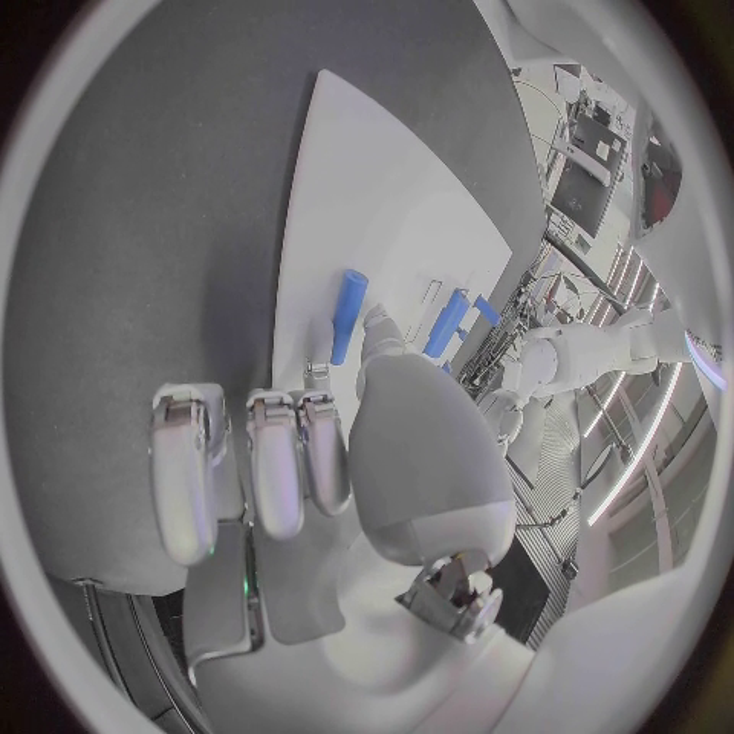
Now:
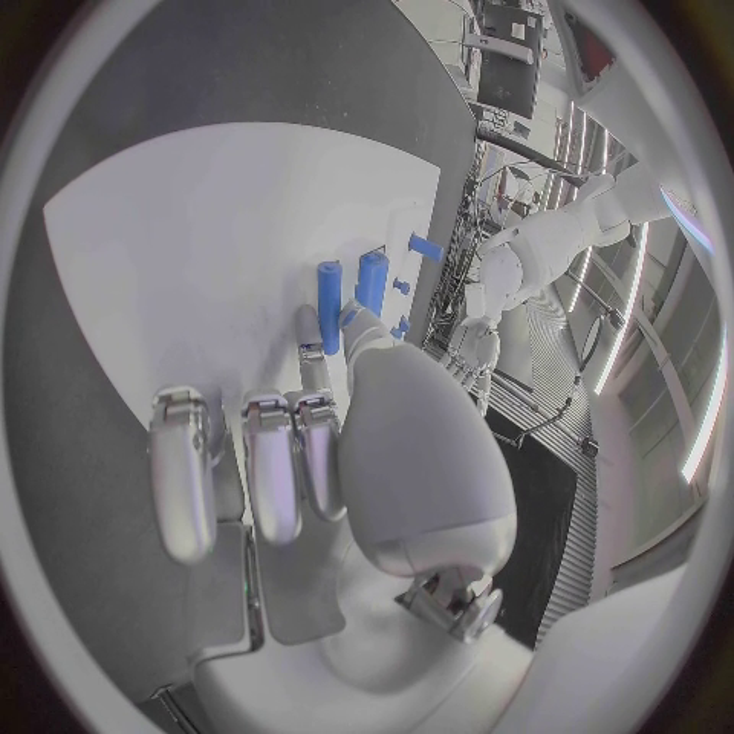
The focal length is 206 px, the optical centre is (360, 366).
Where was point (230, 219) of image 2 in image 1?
[404, 204]
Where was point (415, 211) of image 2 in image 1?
[486, 277]
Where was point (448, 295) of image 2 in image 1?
[480, 368]
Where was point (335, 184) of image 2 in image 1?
[456, 226]
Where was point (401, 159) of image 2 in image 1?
[492, 232]
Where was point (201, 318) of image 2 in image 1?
[359, 253]
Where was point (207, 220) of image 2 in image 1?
[395, 194]
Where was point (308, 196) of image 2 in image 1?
[441, 224]
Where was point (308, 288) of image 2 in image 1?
[415, 287]
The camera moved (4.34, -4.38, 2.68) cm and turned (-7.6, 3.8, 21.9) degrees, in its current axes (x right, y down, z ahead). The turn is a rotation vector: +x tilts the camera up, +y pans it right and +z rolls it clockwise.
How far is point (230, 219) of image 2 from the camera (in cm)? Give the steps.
Match in image 1: (404, 204)
Lens distortion: too large to triangulate
Estimated depth ≈ 7.1 cm
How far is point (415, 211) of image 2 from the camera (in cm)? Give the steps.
Match in image 1: (486, 277)
Lens distortion: too large to triangulate
Estimated depth ≈ 22.8 cm
